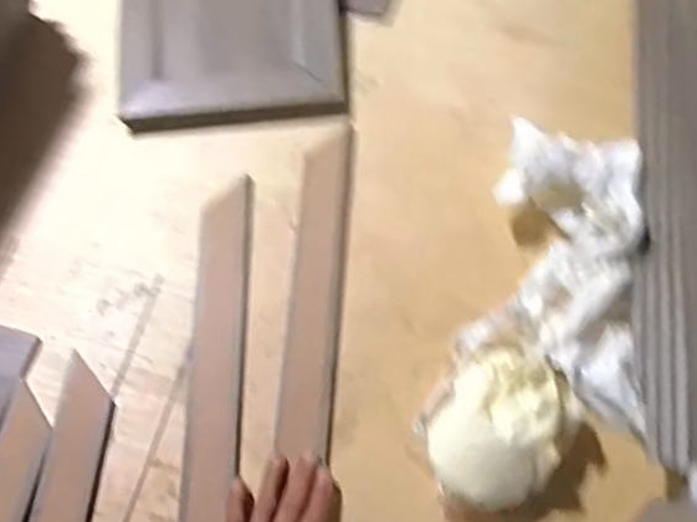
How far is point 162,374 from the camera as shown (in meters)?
0.611

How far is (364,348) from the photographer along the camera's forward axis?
628 millimetres

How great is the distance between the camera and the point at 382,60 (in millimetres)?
778

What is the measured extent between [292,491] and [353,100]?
41.0 cm

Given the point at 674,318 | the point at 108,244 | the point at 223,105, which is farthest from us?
the point at 223,105

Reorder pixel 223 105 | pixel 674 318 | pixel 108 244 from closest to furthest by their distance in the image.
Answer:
pixel 674 318 → pixel 108 244 → pixel 223 105

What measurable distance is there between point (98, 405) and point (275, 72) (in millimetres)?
381

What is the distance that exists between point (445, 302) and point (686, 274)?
206mm

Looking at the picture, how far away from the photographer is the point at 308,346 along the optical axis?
2.030 ft

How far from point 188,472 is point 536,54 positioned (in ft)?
1.875

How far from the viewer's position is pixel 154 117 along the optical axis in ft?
2.367

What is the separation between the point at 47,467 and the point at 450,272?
399 millimetres

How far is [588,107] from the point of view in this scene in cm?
76.3

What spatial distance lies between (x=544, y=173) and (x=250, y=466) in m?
0.374

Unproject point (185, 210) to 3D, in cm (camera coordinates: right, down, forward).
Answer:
(-16.2, -4.9, 69.0)

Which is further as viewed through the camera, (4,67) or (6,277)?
(4,67)

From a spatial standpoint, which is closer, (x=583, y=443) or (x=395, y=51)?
(x=583, y=443)

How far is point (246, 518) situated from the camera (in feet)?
1.775

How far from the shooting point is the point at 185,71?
739 millimetres

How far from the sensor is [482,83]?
776 millimetres

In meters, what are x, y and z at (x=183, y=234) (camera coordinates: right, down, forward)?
(-0.162, -0.026, 0.679)

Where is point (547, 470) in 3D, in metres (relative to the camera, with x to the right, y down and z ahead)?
(0.155, 0.164, 0.543)

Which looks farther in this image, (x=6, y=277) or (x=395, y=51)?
(x=395, y=51)
